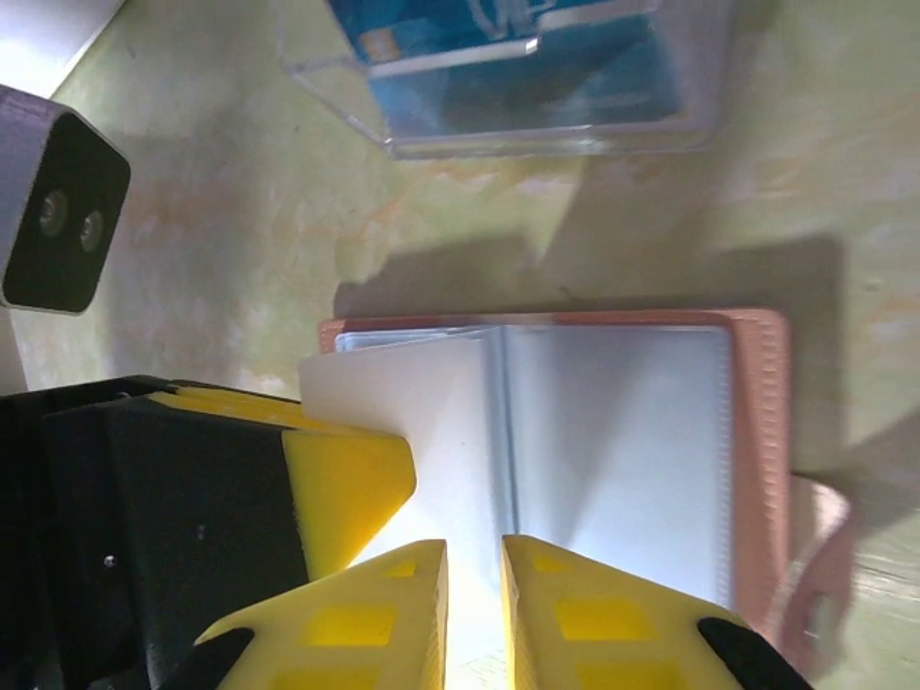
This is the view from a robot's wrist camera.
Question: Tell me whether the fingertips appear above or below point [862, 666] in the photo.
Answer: The fingertips appear above point [862, 666] in the photo.

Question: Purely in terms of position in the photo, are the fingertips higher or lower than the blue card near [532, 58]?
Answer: In the photo, the fingertips appear lower than the blue card near [532, 58].

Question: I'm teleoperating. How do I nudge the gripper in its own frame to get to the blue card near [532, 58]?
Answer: In the gripper's frame, the offset from the fingertips to the blue card near [532, 58] is 1.4 cm to the right, 7.9 cm up and 7.7 cm forward.

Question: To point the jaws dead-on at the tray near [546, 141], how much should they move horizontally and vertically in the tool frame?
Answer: Aligning the claw with the tray near [546, 141] in the tool frame takes 2.2 cm to the right and 5.8 cm up.

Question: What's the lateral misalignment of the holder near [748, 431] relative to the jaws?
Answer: Close to 6.6 cm to the right.

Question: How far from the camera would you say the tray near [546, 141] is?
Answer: That's 15.8 cm.

